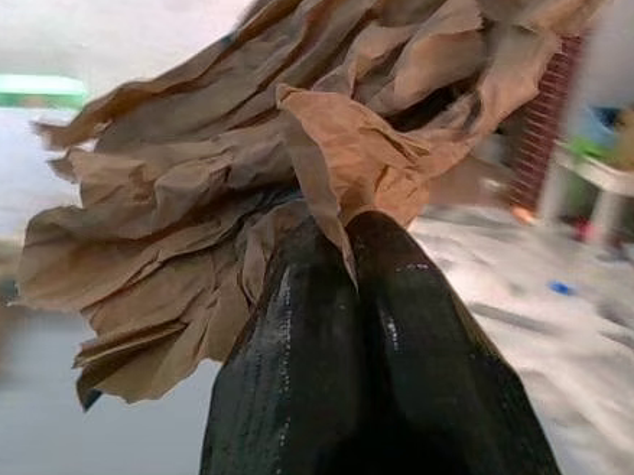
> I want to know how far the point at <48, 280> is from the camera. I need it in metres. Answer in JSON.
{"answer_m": 0.127}
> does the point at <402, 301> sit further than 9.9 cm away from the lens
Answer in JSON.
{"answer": false}
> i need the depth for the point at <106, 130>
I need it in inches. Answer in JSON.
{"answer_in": 5.5}
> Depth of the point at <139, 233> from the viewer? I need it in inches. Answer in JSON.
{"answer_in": 4.8}
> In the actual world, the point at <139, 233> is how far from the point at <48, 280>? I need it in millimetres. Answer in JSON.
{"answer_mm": 24}
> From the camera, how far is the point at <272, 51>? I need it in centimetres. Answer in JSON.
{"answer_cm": 14.0}
